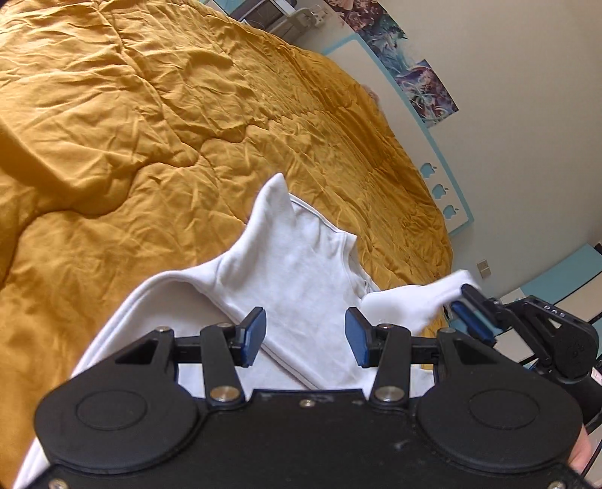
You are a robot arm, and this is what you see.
- Checking: how far is the spot at x=265, y=213 from my camera right now? Use mm.
- Estimated at 320 millimetres.
- I want to know how far the spot at x=404, y=383 is from the camera. Use mm.
- The depth is 64 millimetres.
- How much deeper does the spot at x=455, y=194 sit in the image than the spot at x=105, y=165? Use mm.
- About 1607 millimetres.
- Would the spot at x=530, y=388 be more than 100 millimetres from the camera in this shot? Reply YES or NO.
- NO.
